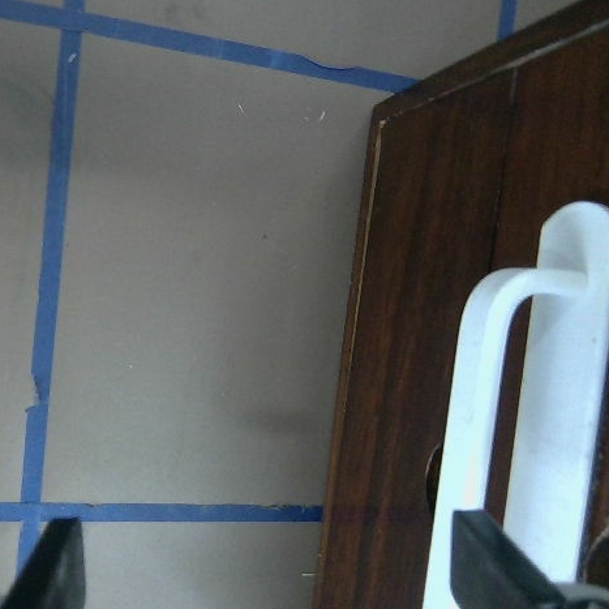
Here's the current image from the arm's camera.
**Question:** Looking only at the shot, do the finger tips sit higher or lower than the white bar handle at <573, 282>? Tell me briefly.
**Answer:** The finger tips are lower in the shot.

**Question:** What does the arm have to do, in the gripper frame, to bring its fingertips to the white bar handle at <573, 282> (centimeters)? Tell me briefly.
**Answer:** Shift 9cm right, 6cm up and 2cm forward.

